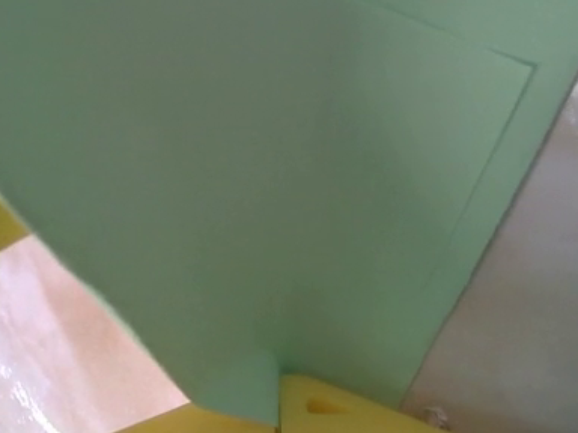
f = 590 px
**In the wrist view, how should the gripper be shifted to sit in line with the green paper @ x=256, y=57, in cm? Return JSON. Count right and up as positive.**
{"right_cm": -0.4, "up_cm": 5.0}

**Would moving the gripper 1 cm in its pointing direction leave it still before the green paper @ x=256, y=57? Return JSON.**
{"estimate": true}

